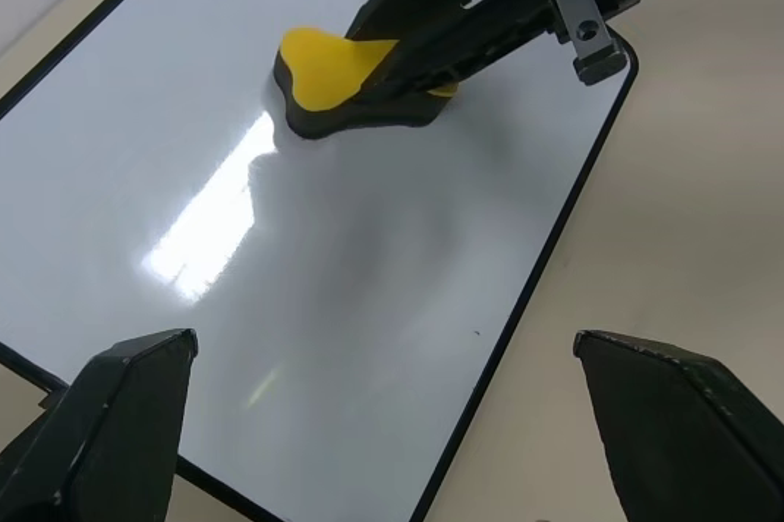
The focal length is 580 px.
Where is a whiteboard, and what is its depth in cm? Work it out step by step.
Location: (346, 271)
Endpoints: (24, 86), (508, 334)
Apparent size = sqrt((508 - 24)^2 + (334 - 86)^2) = 544 px
True size: about 18.7 cm
Distance = focal length * true size / apparent size = 580 * 18.7 / 544 = 19.9 cm
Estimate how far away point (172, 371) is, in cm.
9.3
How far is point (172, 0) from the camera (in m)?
0.207
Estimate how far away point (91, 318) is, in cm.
17.2
